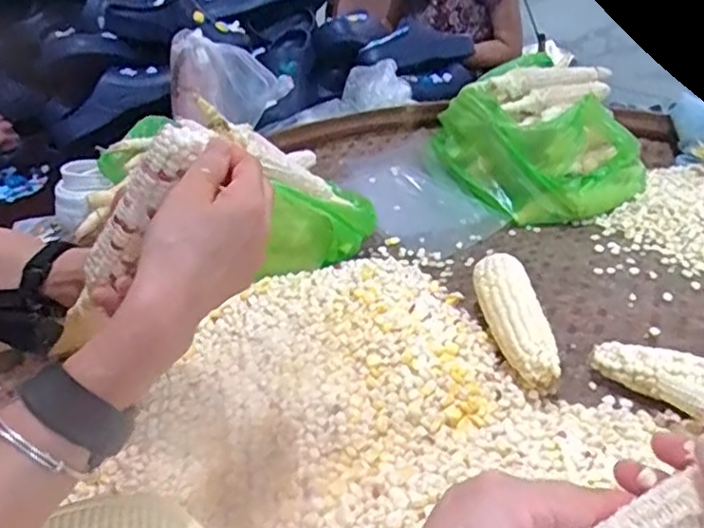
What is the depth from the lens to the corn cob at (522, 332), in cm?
60.8
